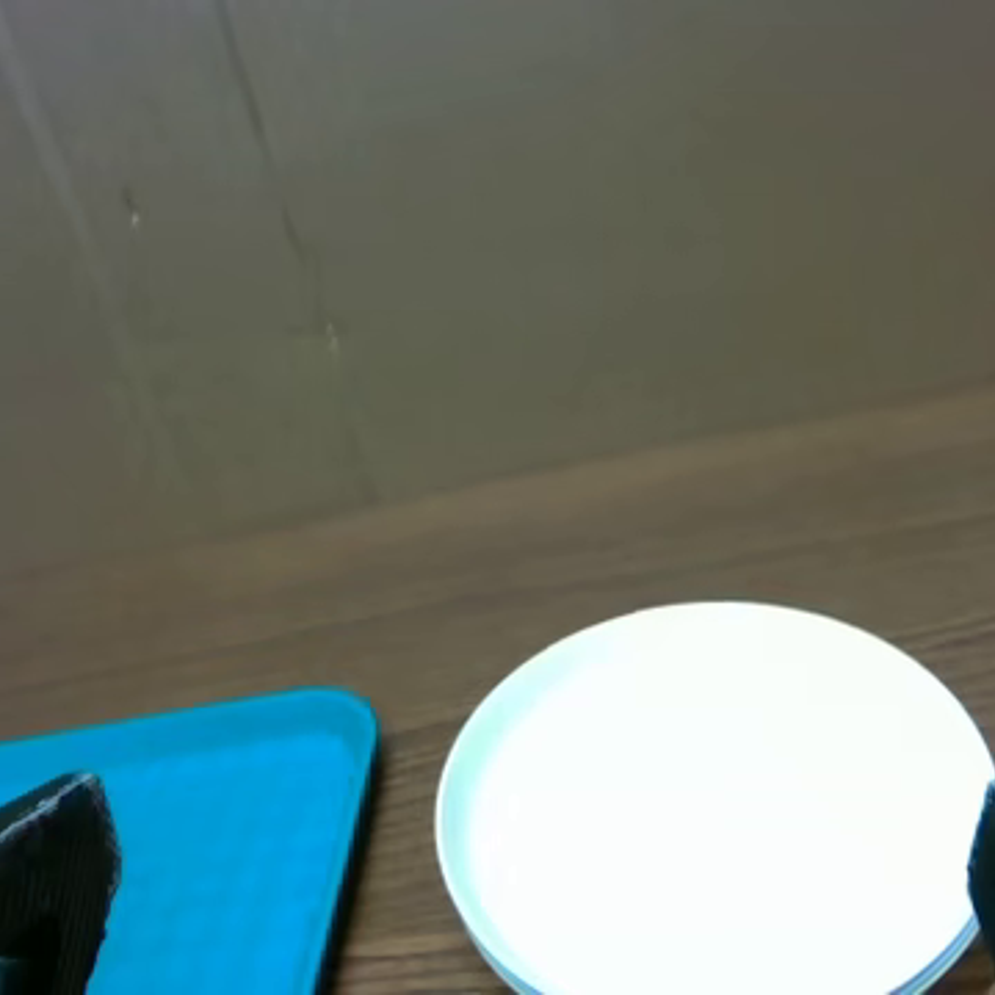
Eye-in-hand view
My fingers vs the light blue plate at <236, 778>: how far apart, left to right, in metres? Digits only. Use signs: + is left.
0.139

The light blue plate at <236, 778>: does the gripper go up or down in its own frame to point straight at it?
down

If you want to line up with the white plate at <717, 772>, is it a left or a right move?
right

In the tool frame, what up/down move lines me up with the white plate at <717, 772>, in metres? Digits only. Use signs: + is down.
0.164

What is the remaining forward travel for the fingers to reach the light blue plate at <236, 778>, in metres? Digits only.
0.242

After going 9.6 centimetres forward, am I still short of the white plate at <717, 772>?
yes

